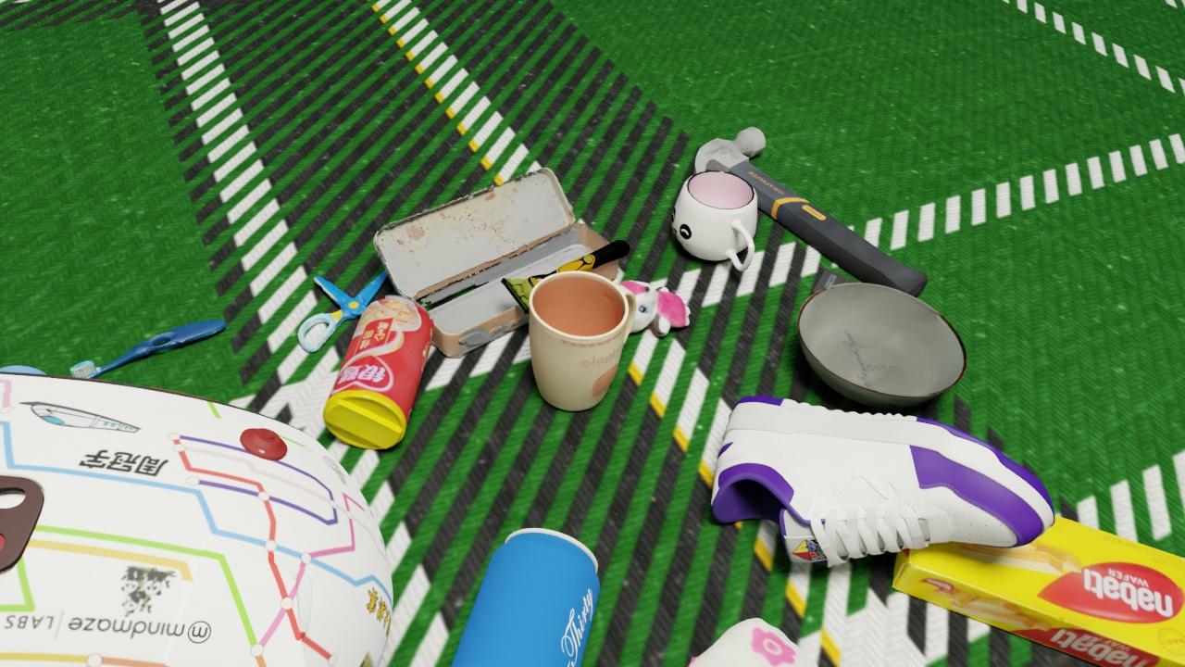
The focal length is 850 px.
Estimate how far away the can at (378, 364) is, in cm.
72.3
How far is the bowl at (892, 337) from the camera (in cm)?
78.4
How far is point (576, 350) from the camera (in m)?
0.700
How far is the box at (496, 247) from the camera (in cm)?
84.7
